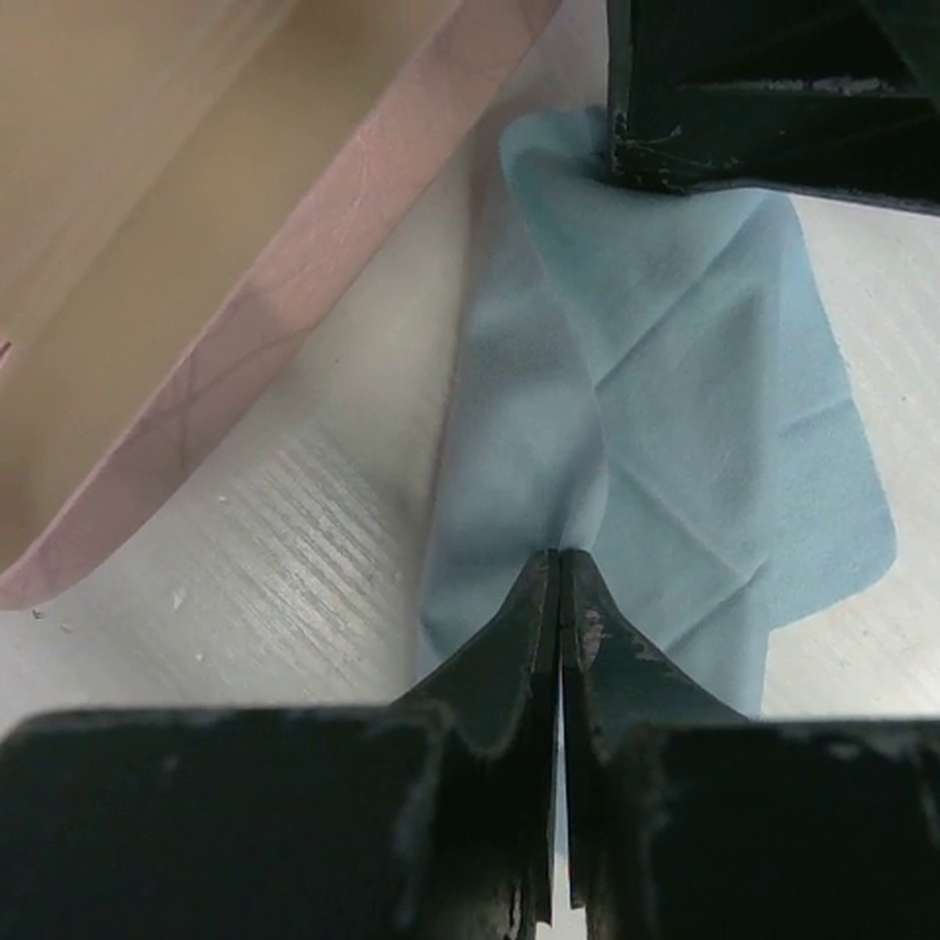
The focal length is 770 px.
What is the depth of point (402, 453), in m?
0.151
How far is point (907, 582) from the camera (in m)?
0.169
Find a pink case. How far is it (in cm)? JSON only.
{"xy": [249, 333], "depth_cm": 9.8}
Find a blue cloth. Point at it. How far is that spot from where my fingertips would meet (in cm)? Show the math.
Where the fingertips would meet: at (559, 567), depth ~ 14.9 cm
Blue cloth: at (653, 416), depth ~ 15.3 cm
Forward = object depth - fingertip depth = 15.3 - 14.9 = 0.4 cm
Right of the fingertips ~ 1.9 cm
Down from the fingertips ~ -3.0 cm
Distance = sqrt(forward**2 + right**2 + down**2) = sqrt(0.4**2 + 1.9**2 + (-3.0)**2) = 3.6 cm
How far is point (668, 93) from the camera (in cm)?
11.6
